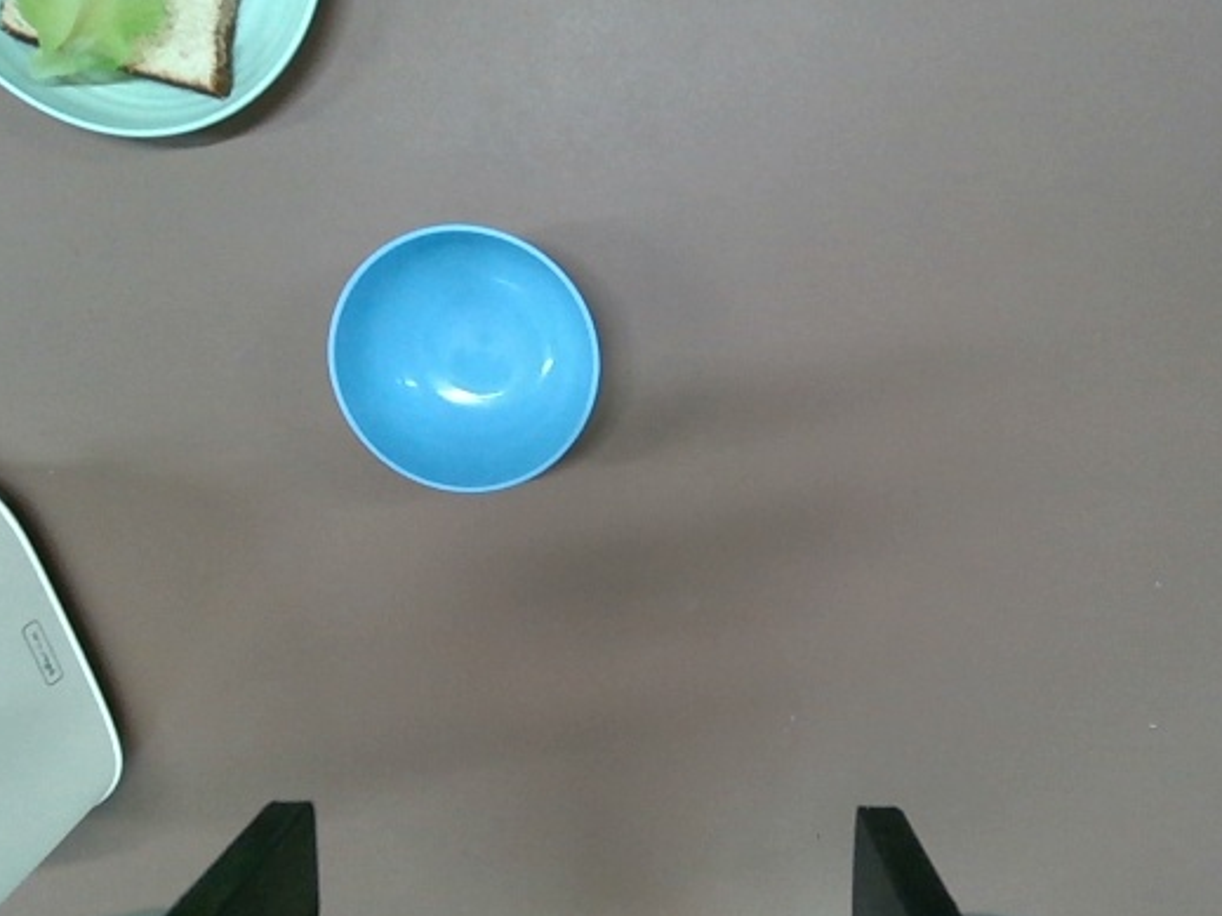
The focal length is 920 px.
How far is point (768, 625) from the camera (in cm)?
55.2
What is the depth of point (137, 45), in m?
0.436
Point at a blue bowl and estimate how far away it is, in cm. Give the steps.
Location: (465, 342)
Edge pixels: (333, 326), (596, 391)
Span in pixels = √((596 − 333)² + (391 − 326)²) = 271 px
Real span ≈ 13.4 cm
Distance from the camera = focal length × real span ÷ span in pixels = 920 × 13.4 ÷ 271 = 45.5 cm
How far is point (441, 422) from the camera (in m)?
0.492
